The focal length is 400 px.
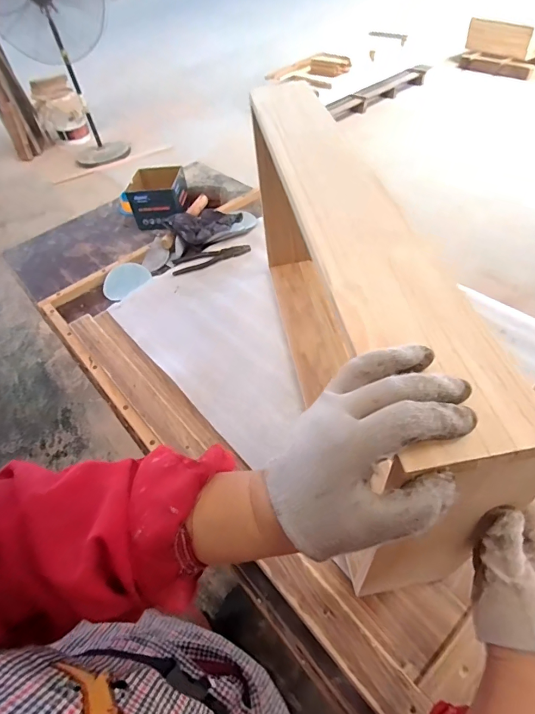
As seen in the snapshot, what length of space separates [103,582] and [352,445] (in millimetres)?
171

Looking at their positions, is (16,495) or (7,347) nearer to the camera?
(16,495)

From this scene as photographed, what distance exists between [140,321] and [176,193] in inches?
16.89

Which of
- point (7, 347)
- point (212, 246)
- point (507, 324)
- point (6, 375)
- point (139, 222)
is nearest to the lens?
point (507, 324)

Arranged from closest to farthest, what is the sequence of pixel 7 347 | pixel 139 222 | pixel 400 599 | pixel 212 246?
pixel 400 599 < pixel 212 246 < pixel 139 222 < pixel 7 347

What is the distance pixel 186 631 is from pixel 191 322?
564 millimetres

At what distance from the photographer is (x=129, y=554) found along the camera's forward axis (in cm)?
23.6

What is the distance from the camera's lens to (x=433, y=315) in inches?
11.65

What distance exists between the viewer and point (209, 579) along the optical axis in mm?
1288

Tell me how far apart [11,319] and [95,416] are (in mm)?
925

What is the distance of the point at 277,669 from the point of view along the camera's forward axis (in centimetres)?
117.5

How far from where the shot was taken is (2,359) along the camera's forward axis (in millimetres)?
2239

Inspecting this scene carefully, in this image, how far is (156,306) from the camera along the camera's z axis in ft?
2.99

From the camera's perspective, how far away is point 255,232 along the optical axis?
1.06 metres

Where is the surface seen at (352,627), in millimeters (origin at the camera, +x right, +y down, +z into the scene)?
(100, 318, 475)

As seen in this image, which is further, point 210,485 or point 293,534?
point 210,485

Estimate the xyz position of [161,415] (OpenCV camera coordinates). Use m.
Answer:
(-0.182, 0.101, 0.694)

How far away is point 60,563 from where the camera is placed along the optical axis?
237 mm

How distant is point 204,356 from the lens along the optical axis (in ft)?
2.58

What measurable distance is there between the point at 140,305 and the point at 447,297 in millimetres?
758

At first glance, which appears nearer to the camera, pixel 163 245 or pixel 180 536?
pixel 180 536

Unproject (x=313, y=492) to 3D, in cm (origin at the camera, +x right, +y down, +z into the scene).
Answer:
(2.6, 7.6, 22.7)

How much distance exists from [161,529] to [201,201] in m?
1.10
